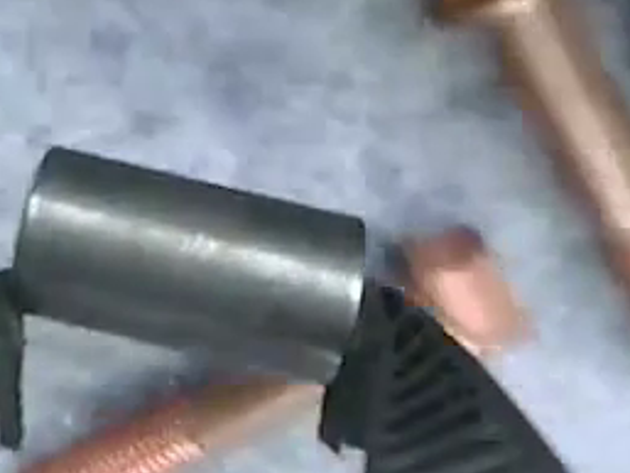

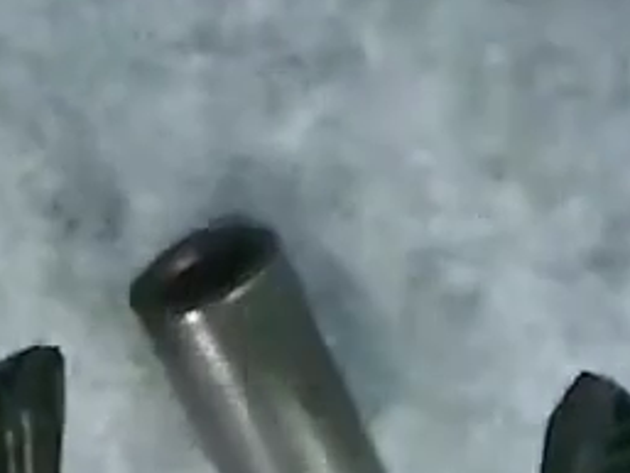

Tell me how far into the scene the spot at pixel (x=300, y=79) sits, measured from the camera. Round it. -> 0.12 m
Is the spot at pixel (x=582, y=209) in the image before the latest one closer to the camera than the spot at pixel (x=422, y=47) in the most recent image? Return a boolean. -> false
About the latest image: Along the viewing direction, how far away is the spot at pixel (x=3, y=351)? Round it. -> 0.14 m
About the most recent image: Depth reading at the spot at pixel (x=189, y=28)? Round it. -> 0.12 m
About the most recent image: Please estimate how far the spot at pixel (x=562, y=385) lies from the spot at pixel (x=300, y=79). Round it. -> 0.05 m
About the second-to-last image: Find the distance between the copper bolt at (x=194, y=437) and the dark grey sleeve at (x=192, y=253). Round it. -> 0.05 m
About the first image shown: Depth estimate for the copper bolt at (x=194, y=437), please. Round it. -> 0.16 m
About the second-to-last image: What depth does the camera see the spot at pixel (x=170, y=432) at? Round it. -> 0.16 m
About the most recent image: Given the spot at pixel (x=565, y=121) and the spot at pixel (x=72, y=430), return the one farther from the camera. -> the spot at pixel (x=72, y=430)
